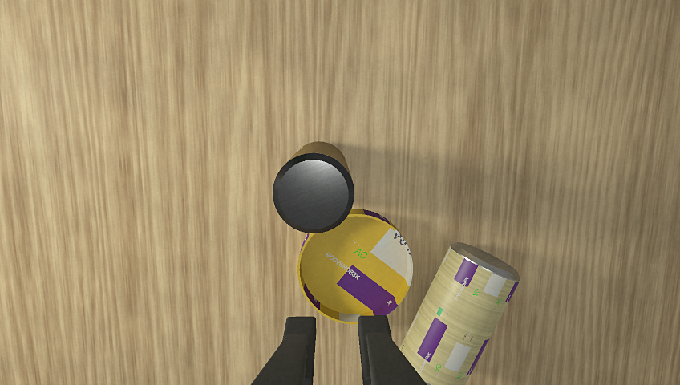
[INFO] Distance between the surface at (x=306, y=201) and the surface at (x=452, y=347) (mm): 197 millimetres
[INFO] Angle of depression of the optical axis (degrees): 80 deg
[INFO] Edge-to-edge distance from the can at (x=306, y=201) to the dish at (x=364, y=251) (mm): 17 millimetres
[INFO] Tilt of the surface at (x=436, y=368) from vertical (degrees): 73 deg
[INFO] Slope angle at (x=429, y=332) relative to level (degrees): 51 deg
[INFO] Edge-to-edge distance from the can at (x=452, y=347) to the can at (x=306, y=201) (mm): 110 millimetres
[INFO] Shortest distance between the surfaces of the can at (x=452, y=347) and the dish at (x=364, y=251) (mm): 17 millimetres
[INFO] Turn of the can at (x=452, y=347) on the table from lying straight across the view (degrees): 67 deg
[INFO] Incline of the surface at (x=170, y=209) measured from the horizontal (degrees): 0 deg
